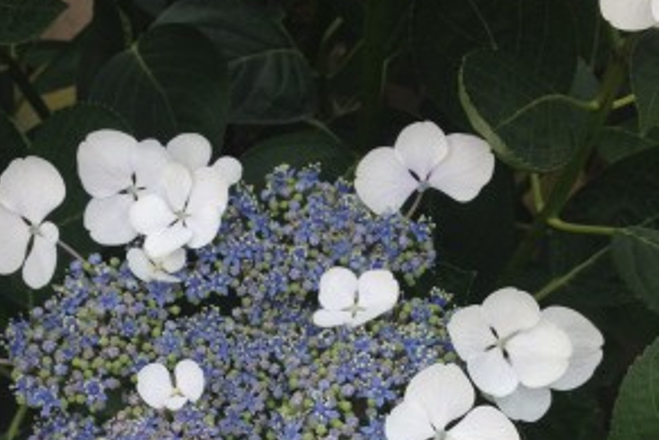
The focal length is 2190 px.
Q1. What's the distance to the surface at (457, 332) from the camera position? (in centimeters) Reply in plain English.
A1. The z-distance from the camera to the surface at (457, 332) is 57.8 cm.

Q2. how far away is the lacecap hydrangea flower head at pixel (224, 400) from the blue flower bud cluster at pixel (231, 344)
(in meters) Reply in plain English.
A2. As the crow flies, the blue flower bud cluster at pixel (231, 344) to the lacecap hydrangea flower head at pixel (224, 400) is 0.015 m.

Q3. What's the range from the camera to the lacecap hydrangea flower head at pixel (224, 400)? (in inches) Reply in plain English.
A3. Relative to the camera, the lacecap hydrangea flower head at pixel (224, 400) sits at a depth of 23.4 in.

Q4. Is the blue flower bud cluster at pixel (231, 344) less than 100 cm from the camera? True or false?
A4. true

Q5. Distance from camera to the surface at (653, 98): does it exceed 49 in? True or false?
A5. false

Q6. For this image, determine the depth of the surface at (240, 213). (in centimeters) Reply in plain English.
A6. In this image, the depth of the surface at (240, 213) is roughly 61.4 cm.

